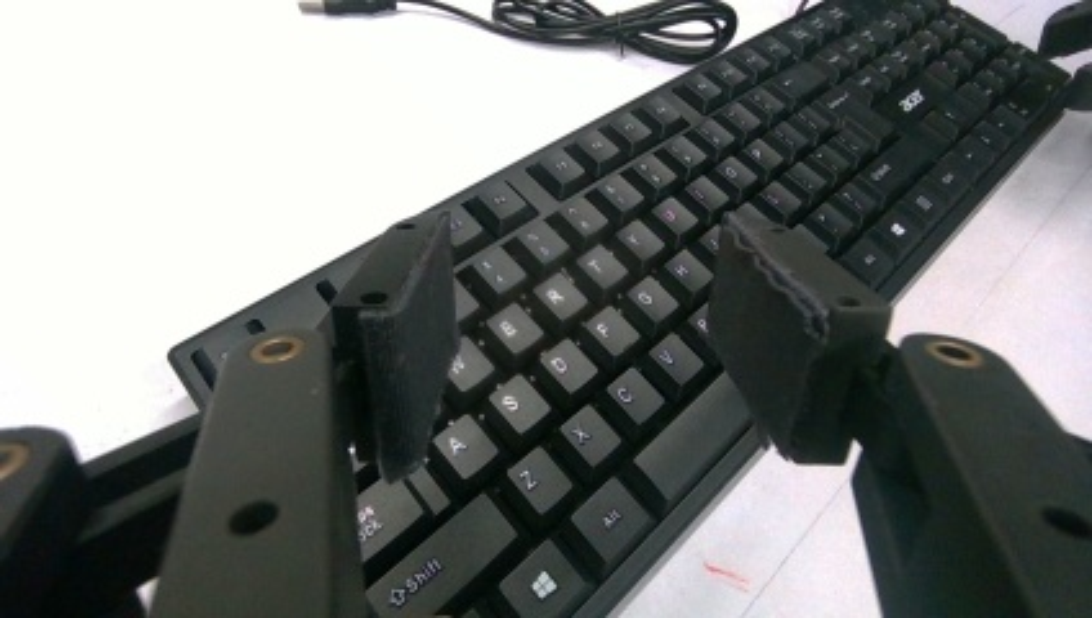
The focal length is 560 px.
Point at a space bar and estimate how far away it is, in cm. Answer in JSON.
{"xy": [691, 444], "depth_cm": 15.9}
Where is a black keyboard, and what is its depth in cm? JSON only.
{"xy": [851, 130], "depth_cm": 24.5}
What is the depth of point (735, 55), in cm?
25.5
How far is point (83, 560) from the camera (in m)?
0.061
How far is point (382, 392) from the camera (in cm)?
8.2
